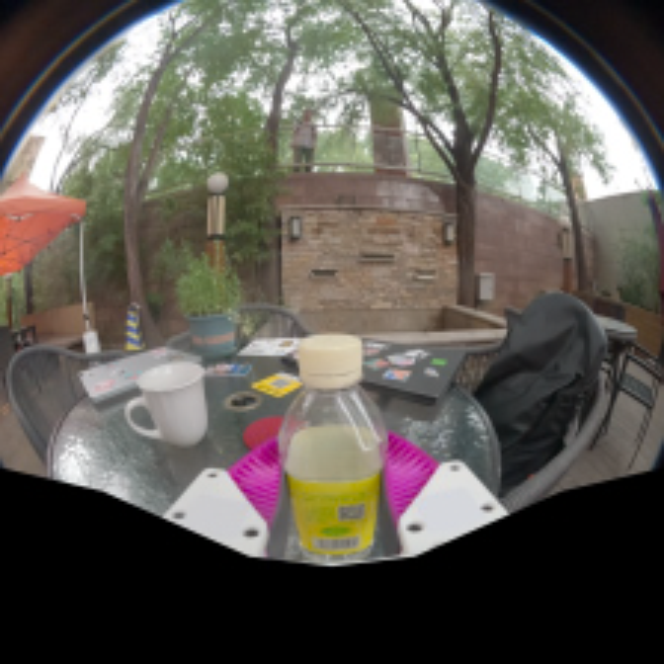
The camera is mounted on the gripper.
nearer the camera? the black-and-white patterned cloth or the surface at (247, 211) No black-and-white patterned cloth visible.
i need the depth for the surface at (469, 149)
Measure in m. A rough figure will do. Just the number. 2.7
Give me the range from the camera to the surface at (540, 386). Measure in m. A rough figure will do. Just the number. 0.4
how far between the surface at (514, 271) and the white mug near (173, 401)
Measure in m. A rough figure will do. Just the number. 5.0
